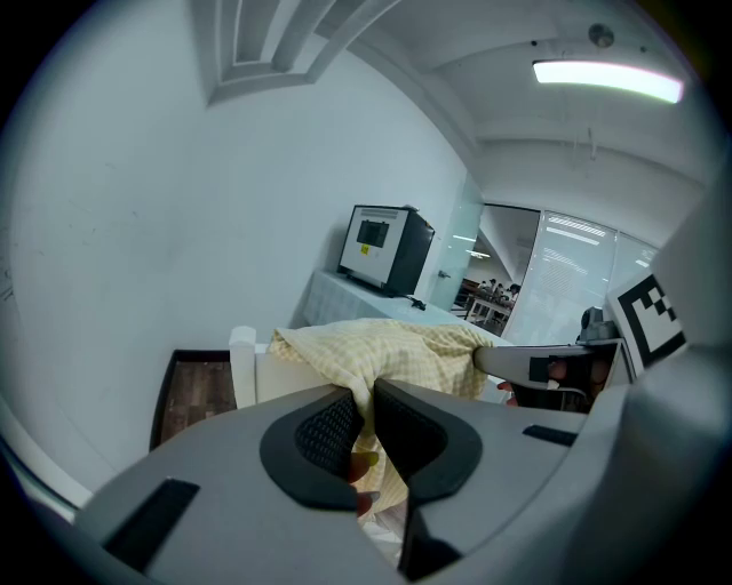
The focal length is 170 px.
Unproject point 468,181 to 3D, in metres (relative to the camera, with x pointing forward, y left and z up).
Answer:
(1.884, -1.391, 1.525)

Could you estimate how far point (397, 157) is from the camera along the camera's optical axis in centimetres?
124.4

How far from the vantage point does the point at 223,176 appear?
0.687 meters

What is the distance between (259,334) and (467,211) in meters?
2.766

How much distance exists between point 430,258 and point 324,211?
131.5 centimetres

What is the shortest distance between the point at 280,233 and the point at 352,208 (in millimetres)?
551

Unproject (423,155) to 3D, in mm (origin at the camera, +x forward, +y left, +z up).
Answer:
(1382, -574, 1356)

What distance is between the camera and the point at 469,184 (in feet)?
6.292

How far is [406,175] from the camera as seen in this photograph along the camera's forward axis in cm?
135.7

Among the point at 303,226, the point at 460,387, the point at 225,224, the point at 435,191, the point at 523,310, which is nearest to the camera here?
the point at 460,387

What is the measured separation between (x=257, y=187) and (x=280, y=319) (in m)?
0.879

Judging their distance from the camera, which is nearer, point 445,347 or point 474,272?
point 445,347

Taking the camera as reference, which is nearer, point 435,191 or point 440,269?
point 435,191

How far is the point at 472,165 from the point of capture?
2075 mm

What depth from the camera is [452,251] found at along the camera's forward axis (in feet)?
6.934

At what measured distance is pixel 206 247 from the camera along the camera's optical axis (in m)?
0.764

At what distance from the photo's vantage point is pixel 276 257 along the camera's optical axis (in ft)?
3.360
